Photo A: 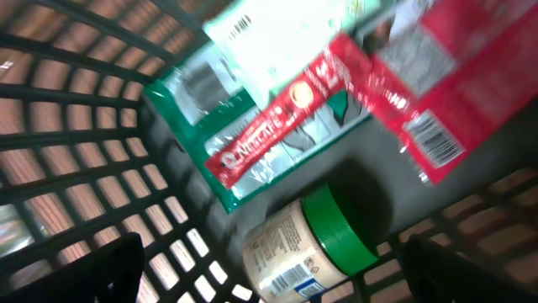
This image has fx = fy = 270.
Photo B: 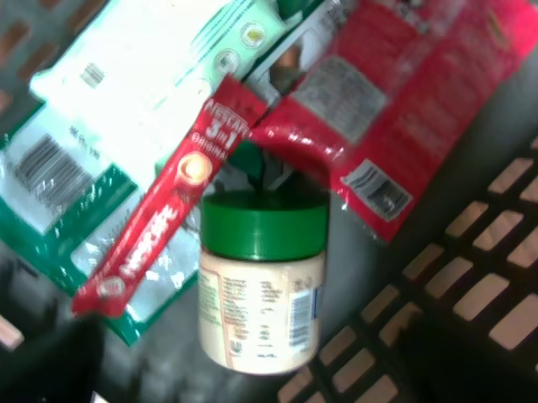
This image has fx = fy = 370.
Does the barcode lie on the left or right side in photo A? right
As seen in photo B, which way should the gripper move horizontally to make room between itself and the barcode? left
